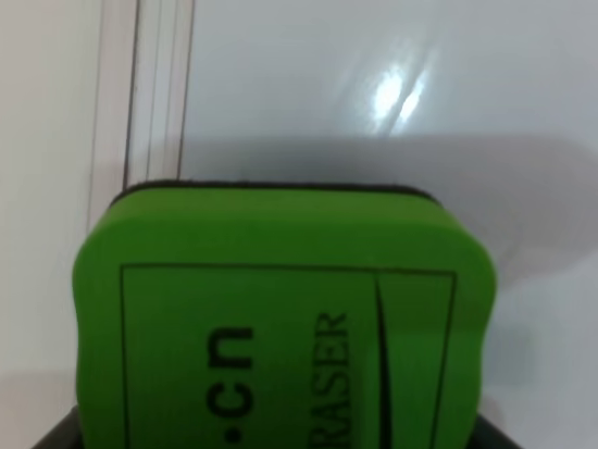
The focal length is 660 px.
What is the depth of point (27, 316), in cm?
14.8
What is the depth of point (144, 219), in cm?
8.6
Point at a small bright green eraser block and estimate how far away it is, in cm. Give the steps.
Location: (282, 360)
Edge pixels: (78, 351), (481, 351)
Span in the image = 481 − 78 = 403 px
Real span ≈ 5.5 cm
Distance = focal length × real span ÷ span in the image = 660 × 5.5 ÷ 403 = 9.0 cm
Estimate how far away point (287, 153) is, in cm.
13.9
